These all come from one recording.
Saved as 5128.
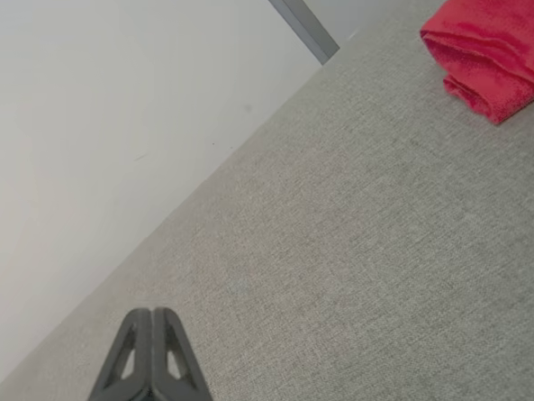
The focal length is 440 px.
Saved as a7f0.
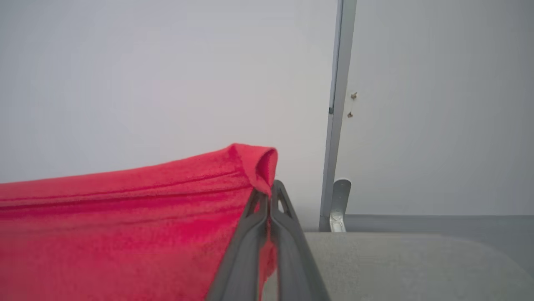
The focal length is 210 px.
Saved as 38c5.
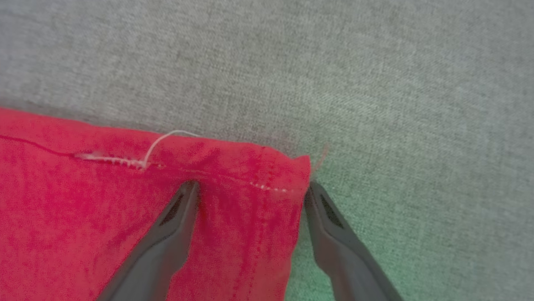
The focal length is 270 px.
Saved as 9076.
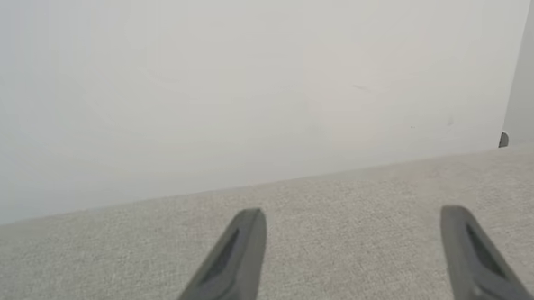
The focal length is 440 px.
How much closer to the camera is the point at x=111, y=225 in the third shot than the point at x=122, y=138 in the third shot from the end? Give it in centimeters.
30
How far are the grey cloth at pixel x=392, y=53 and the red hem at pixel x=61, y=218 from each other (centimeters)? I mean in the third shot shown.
15
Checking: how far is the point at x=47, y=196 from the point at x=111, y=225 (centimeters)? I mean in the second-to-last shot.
3
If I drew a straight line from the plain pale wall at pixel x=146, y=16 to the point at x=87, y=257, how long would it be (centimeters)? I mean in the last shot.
27
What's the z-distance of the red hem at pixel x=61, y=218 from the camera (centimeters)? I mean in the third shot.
10
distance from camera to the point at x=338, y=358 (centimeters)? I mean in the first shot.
21
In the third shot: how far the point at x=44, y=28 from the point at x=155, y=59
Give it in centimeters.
5
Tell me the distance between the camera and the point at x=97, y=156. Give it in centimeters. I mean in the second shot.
43
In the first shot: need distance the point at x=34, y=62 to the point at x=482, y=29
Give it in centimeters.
44
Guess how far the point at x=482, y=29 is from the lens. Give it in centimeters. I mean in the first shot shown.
25
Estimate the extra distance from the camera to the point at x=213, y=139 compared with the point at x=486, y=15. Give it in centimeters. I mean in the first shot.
35
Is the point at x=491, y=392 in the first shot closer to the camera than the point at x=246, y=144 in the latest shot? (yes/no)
Yes.
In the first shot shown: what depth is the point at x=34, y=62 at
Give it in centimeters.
48
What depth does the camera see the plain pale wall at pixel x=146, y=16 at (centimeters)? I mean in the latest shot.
48
